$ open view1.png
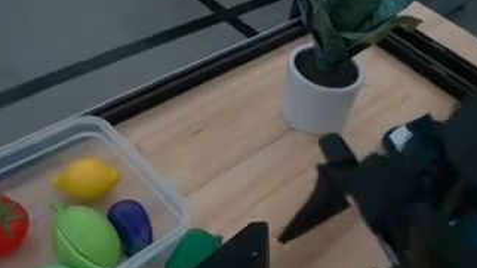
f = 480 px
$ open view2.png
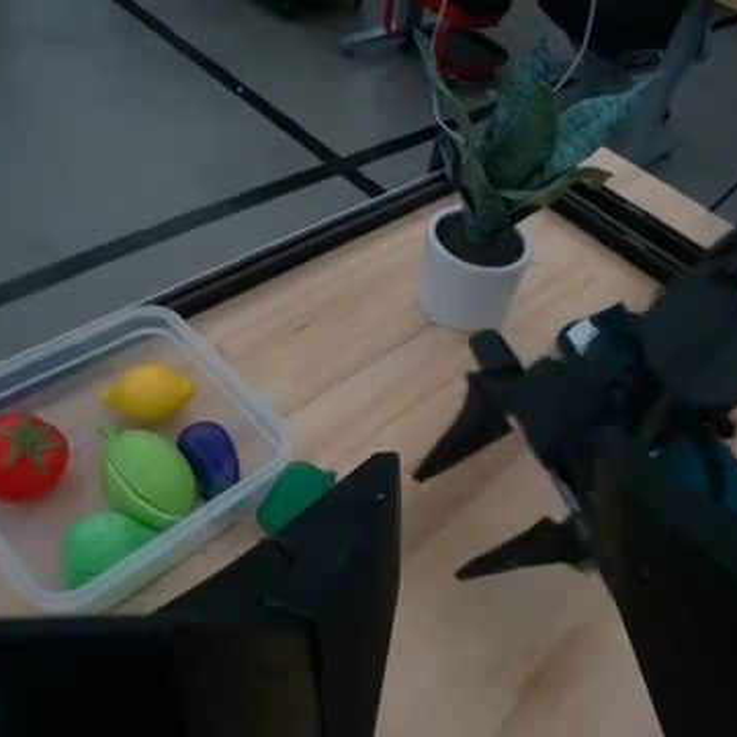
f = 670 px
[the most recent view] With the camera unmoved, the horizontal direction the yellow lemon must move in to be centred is right.
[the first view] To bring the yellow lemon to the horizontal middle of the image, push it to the right.
